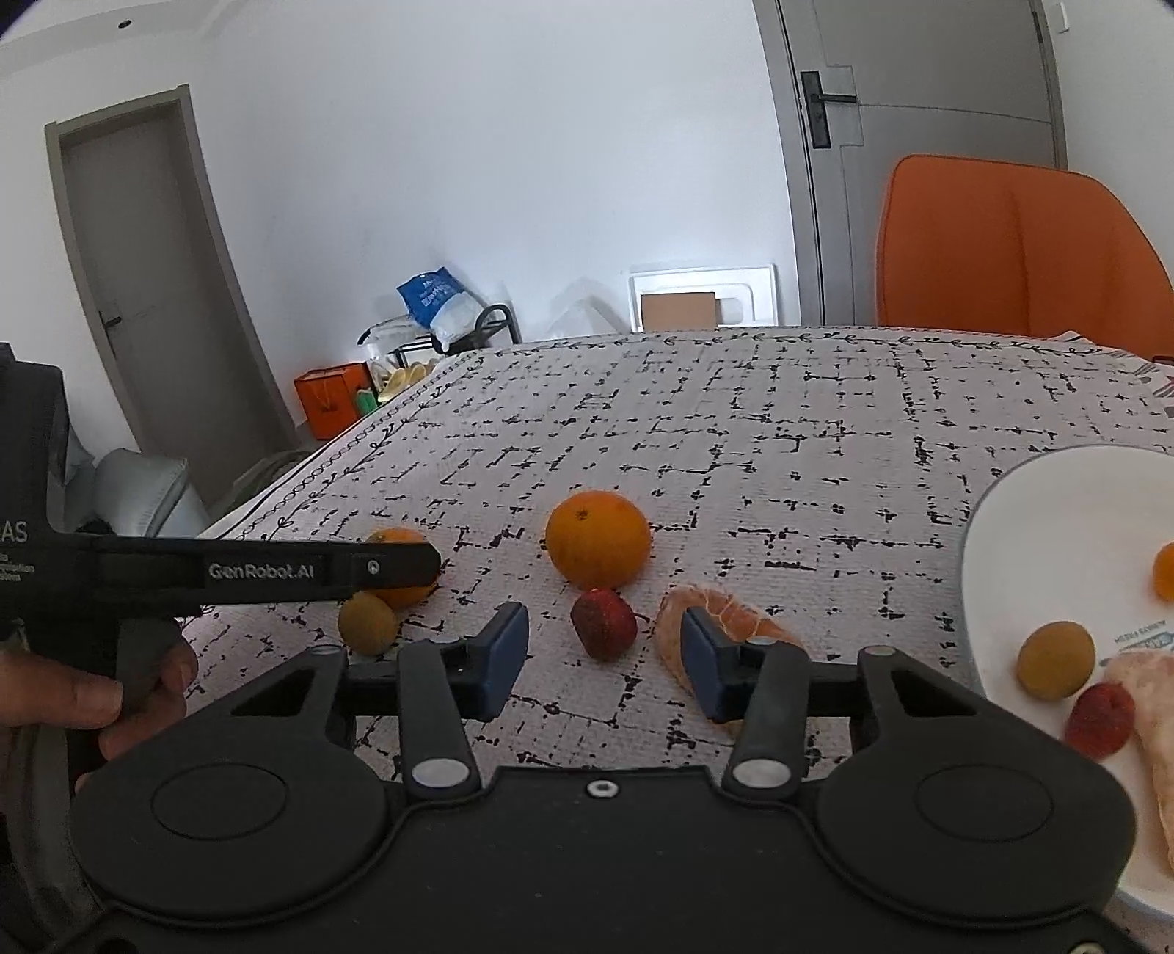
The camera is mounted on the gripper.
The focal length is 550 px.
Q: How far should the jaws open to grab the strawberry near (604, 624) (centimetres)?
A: My estimate is 2.2cm.
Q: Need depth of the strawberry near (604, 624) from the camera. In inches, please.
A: Looks like 7.3in.
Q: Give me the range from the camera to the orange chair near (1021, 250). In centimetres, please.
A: Its depth is about 50.7cm.
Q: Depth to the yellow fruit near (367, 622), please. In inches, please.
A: Looks like 8.2in.
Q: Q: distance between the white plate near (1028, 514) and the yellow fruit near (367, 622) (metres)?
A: I'd say 0.265m.
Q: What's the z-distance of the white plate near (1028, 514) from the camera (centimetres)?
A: The camera is 15.9cm from the white plate near (1028, 514).
